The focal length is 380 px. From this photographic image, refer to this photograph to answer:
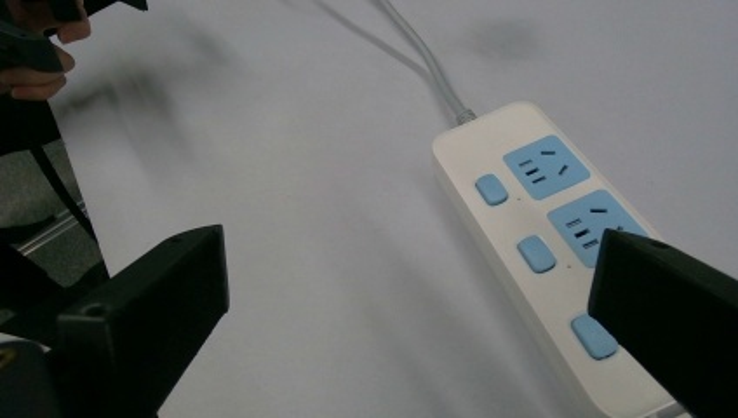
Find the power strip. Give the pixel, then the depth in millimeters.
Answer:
(545,235), 186 millimeters

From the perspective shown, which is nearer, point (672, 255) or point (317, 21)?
point (672, 255)

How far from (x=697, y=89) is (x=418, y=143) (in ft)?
0.590

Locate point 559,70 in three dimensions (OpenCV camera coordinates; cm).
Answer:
(13.9, -10.0, 27.3)

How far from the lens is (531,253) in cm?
18.2

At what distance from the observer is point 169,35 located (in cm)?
41.0

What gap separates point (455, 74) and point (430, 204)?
0.390 ft

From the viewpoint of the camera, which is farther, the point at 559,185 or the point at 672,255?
the point at 559,185

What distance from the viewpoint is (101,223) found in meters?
0.290

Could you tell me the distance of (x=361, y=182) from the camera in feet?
0.852

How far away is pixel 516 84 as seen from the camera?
0.276 metres

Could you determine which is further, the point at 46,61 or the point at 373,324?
the point at 46,61

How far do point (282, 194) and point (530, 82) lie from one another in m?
0.195

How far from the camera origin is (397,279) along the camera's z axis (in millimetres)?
219

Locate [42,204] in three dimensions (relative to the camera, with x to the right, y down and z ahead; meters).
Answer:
(-1.132, -0.014, 1.304)

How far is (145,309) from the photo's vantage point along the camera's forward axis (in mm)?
63

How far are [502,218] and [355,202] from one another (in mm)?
96

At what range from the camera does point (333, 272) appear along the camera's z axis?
0.754 ft
